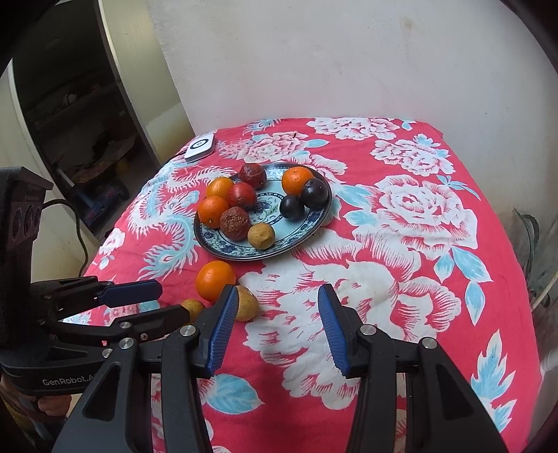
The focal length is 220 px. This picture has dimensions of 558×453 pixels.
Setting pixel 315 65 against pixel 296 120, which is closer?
pixel 315 65

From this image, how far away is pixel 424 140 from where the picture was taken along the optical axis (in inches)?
11.15

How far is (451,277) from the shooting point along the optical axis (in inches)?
5.20

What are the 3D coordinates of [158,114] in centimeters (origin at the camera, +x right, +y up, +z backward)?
(-87.2, 86.2, -118.5)

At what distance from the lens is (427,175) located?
0.727ft

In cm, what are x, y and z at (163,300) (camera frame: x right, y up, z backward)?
(-11.3, -6.4, -17.8)

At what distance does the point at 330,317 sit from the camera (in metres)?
0.095

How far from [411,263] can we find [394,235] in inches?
1.26

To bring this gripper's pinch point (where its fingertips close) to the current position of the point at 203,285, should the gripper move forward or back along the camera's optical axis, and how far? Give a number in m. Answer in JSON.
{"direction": "forward", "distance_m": 0.023}

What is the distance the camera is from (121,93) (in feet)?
2.920

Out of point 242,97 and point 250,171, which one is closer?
point 250,171

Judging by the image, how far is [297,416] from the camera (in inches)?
3.86

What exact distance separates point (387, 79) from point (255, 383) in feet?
1.603

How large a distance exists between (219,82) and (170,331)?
473 millimetres

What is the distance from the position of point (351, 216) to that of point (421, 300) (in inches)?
4.06

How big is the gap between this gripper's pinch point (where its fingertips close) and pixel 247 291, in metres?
0.031

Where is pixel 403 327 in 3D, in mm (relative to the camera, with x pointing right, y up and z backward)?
(86, -65, -121)

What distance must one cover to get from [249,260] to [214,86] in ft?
1.387

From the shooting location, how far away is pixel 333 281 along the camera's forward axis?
15.9 centimetres

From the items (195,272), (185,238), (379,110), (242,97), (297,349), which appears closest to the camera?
(297,349)

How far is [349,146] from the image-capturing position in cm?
29.5

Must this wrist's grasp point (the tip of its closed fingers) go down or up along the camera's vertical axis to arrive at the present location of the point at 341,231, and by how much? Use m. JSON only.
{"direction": "up", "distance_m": 0.039}

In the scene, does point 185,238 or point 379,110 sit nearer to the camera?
point 185,238

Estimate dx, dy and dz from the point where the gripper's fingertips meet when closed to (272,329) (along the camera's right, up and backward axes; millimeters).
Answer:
(-7, -32, -15)

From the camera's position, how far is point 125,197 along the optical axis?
1521 mm

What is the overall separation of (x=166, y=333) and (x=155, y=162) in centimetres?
162.0

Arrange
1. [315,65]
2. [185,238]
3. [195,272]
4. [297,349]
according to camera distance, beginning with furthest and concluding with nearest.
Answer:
[315,65]
[185,238]
[195,272]
[297,349]
